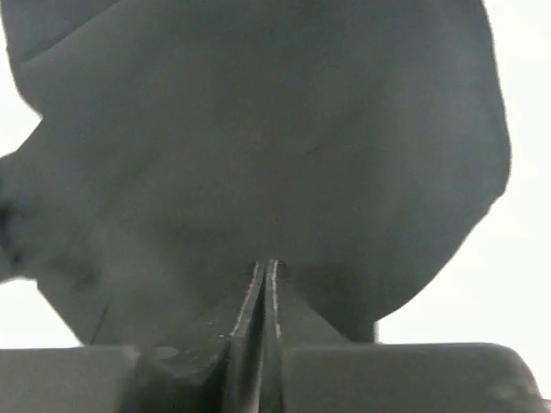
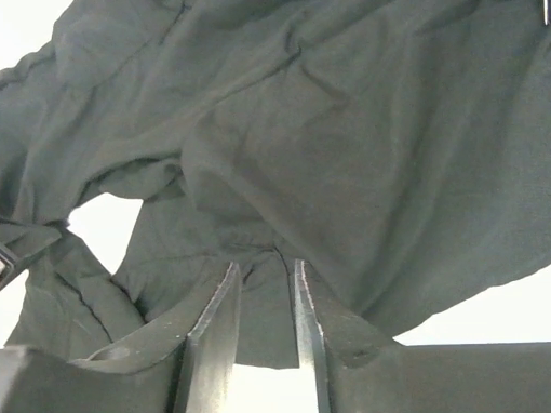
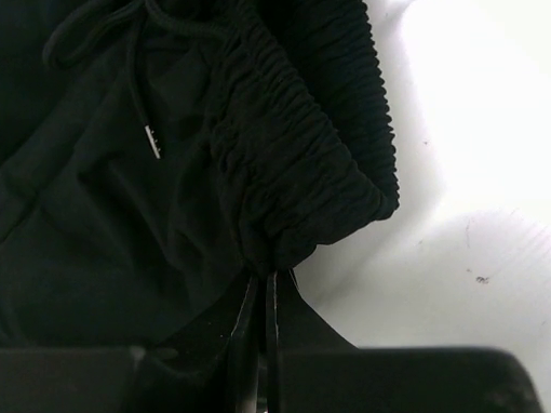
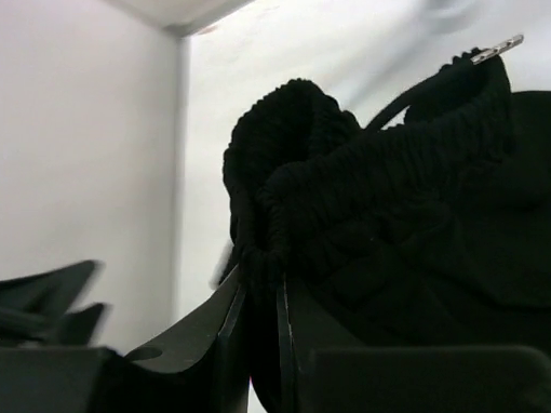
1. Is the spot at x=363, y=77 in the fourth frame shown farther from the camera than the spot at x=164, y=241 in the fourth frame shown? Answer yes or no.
No
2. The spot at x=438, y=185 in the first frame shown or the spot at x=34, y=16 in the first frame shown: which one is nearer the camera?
The spot at x=438, y=185 in the first frame shown
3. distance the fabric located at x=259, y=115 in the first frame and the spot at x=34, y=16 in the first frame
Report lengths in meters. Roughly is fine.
0.25 metres
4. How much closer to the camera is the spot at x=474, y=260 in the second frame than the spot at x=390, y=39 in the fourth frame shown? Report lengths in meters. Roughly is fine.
0.24 metres
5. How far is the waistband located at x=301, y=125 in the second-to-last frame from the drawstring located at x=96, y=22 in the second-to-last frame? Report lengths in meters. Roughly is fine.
0.14 metres
